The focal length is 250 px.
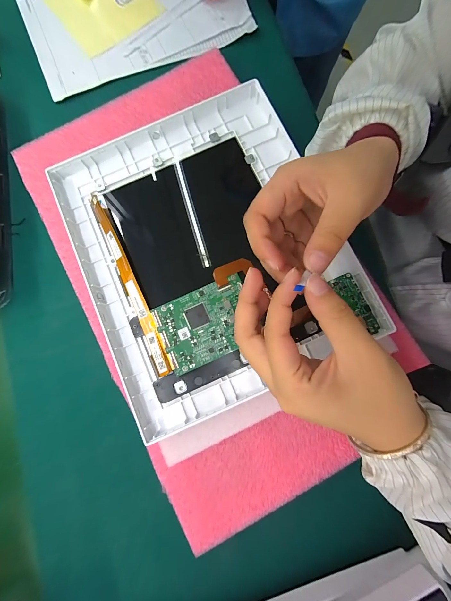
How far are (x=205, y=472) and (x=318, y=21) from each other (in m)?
0.848

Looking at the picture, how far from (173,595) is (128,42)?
0.660m

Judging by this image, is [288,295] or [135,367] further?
[135,367]

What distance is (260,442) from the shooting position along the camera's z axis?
24.7 cm

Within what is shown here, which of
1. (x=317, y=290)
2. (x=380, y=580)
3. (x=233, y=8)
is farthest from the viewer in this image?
(x=233, y=8)

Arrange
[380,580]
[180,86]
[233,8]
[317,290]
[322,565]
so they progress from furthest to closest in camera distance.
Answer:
[233,8]
[180,86]
[322,565]
[380,580]
[317,290]

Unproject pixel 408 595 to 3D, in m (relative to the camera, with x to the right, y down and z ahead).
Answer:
(0.141, 0.227, 0.192)

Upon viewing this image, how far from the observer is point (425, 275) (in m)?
0.271

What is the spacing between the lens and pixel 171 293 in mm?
1221

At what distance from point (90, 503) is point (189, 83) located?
49.5 centimetres

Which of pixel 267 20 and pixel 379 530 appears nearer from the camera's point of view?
pixel 379 530

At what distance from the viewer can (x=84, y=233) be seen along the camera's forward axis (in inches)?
10.72

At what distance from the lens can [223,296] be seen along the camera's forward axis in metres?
0.248

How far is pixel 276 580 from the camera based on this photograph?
24.3cm

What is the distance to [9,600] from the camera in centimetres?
27.0

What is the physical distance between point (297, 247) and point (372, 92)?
5.31 inches

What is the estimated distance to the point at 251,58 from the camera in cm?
33.0

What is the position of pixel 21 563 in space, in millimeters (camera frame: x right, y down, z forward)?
(-248, 320, 303)

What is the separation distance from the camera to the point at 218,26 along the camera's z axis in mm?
342

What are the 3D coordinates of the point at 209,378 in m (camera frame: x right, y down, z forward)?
(-0.015, 0.075, 0.240)

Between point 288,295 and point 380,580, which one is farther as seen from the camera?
point 380,580

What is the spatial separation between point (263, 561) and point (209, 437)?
150 mm

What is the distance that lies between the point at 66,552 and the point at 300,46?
96.7cm
